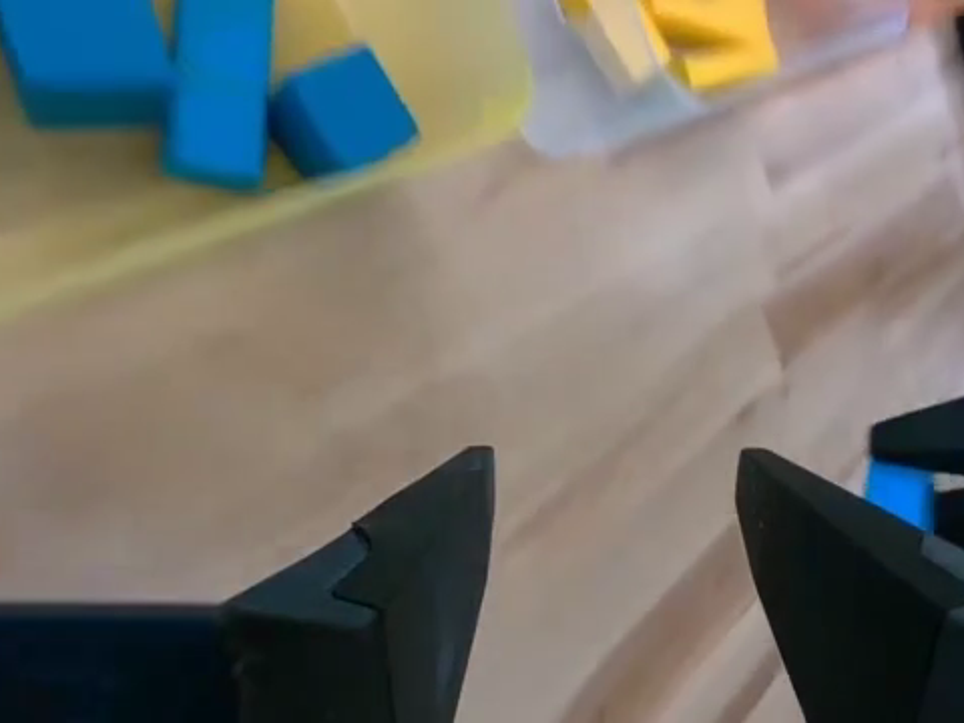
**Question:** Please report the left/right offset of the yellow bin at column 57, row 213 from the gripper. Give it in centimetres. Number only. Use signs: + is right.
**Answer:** -14.3

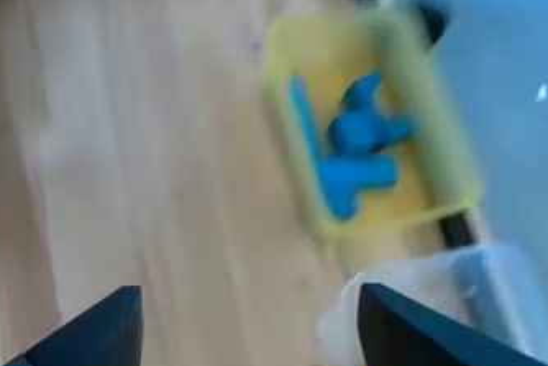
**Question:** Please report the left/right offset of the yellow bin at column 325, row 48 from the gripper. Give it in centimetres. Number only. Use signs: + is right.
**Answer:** +9.7

